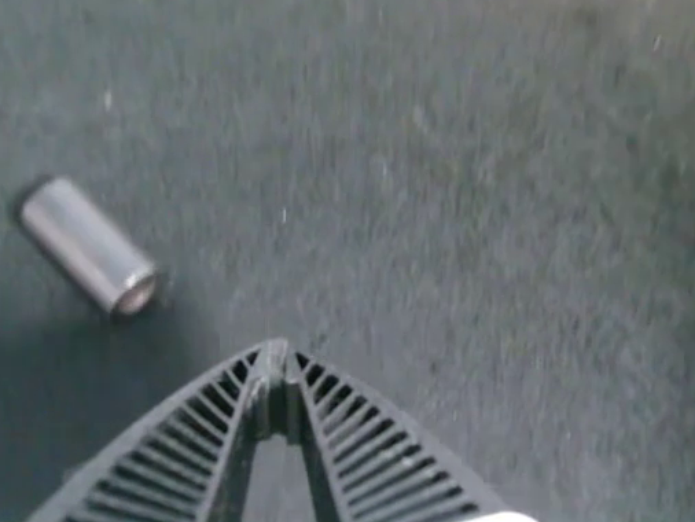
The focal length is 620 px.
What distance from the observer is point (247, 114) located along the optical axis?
0.173 m

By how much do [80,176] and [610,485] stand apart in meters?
0.154

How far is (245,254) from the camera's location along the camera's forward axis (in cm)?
16.0

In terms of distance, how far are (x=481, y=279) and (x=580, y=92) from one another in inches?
2.68

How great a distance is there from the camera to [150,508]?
0.082 metres

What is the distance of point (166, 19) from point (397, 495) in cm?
15.0

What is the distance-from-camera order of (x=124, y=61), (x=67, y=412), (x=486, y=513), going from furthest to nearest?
(x=124, y=61), (x=67, y=412), (x=486, y=513)

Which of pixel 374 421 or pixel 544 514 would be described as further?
pixel 544 514

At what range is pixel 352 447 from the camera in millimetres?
96

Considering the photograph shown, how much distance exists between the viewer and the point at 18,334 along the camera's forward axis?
5.82 inches

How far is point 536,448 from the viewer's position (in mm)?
154

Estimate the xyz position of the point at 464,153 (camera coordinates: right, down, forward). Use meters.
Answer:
(0.033, -0.030, 0.177)

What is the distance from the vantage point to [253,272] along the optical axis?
159 millimetres

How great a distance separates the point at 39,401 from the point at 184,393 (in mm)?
59

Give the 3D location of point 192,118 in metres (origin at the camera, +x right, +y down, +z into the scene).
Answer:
(-0.042, -0.039, 0.171)

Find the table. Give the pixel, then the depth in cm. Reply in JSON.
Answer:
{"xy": [530, 213], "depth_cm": 17.3}

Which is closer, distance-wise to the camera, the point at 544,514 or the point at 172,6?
the point at 544,514

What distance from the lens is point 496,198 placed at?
0.173 metres
